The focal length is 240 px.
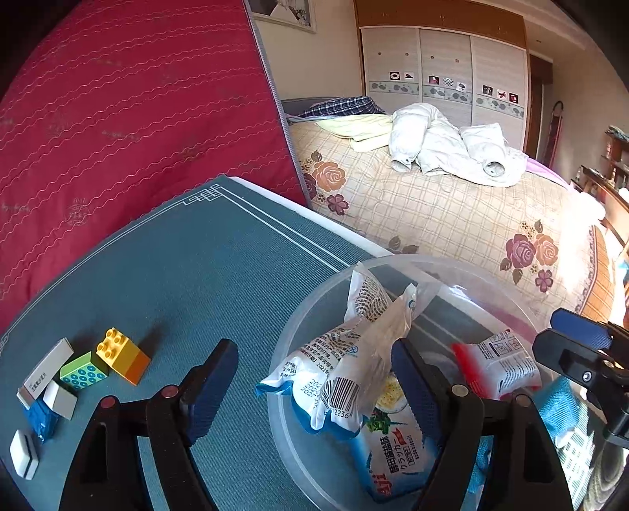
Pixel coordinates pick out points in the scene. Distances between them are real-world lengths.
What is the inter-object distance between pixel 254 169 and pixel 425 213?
1.909ft

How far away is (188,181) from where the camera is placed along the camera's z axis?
19.56 inches

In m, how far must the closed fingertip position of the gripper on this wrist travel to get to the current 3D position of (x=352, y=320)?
0.028

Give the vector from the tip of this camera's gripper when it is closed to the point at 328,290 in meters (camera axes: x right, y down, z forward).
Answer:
(0.010, -0.025, 0.060)

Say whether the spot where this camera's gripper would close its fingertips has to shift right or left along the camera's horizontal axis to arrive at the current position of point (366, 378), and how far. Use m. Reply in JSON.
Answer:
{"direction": "right", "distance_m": 0.025}

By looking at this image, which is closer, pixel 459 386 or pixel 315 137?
pixel 459 386

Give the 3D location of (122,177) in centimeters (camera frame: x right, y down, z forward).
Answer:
(-42.6, -22.4, 37.6)

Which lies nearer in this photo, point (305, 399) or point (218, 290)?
point (305, 399)

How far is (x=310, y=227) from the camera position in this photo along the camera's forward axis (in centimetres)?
31.6

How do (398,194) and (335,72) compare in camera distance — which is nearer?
(398,194)

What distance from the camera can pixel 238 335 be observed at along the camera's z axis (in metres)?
0.204

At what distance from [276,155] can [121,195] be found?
1.458 feet

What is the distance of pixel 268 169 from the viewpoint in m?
0.643

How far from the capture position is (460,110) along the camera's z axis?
217.5 centimetres

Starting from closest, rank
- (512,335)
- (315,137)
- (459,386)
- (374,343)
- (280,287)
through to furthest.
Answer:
(459,386) < (374,343) < (512,335) < (280,287) < (315,137)

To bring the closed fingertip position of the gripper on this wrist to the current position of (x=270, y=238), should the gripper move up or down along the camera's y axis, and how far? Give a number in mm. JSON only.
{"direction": "up", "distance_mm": 86}

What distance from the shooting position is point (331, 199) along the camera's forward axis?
33.79 inches

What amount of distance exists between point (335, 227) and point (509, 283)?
2.438 feet

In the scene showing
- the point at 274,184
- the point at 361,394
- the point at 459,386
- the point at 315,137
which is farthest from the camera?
the point at 315,137

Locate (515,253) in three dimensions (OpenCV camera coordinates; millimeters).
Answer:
(710, -90, 644)

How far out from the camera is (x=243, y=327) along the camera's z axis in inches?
8.26

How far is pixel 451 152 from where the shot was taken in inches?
28.57

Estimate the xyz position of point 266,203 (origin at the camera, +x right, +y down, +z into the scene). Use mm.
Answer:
(-78, -120, 372)

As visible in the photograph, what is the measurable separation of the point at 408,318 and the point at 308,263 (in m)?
0.139

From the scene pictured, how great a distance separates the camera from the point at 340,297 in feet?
0.641

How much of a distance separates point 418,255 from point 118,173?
1.941ft

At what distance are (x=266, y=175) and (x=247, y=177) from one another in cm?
6.4
